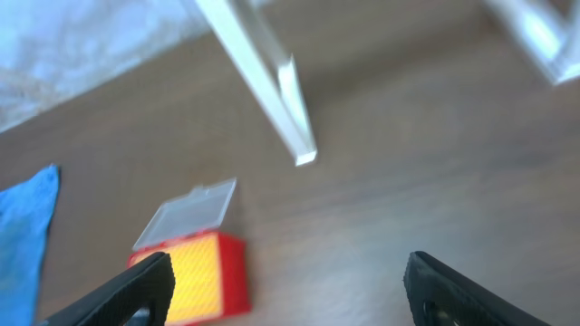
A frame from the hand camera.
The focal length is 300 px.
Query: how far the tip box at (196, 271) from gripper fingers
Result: 240 millimetres.
